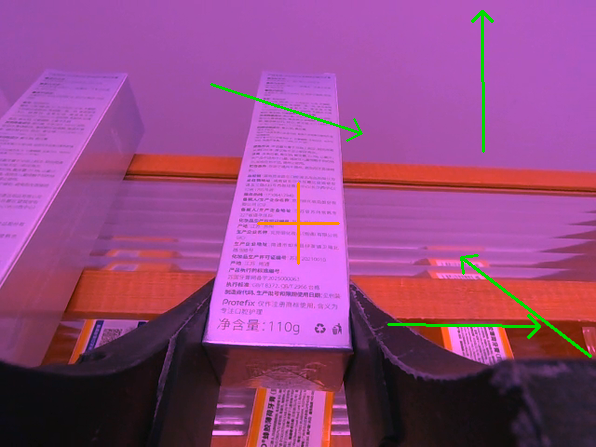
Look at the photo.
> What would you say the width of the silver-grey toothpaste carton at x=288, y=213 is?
roughly 42 millimetres
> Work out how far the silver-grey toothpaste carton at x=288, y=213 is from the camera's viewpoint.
roughly 135 millimetres
